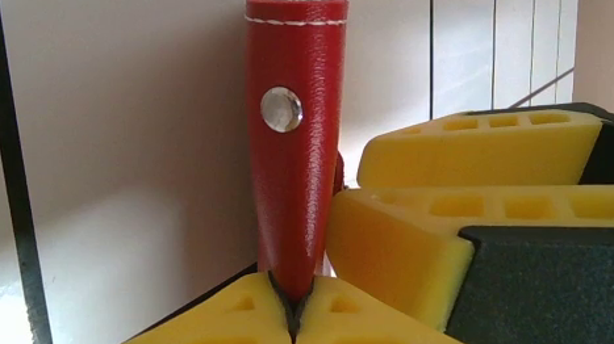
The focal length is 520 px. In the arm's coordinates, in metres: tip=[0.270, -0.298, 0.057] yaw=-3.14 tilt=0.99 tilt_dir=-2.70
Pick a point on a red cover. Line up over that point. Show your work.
Red cover: pixel (296, 36)
Going straight down, the gripper lands at: (129, 251)
Offset right in the picture ≈ -0.011 m, ignoring height (the point only appears right of the landing spot because of the viewpoint)
Offset up in the picture ≈ 0.047 m
Picture right, in the arm's axes = (cos(yaw), sin(yaw)) = (cos(-3.14), sin(-3.14)) = (-1.000, -0.002)
Picture up, in the arm's axes = (-sin(yaw), cos(yaw)) = (0.002, -1.000)
Move = offset right × picture right + offset up × picture up = -0.011 × (-1.000, -0.002) + 0.047 × (0.002, -1.000) = (0.011, -0.047) m
Goal = tip + move = (0.270, -0.298) + (0.011, -0.047) = (0.281, -0.345) m
Distance to move = √(0.011² + (-0.047)²) = 0.048 m
Lined up to begin with (within 0.02 m)? 0.048 ≥ 0.02, so no
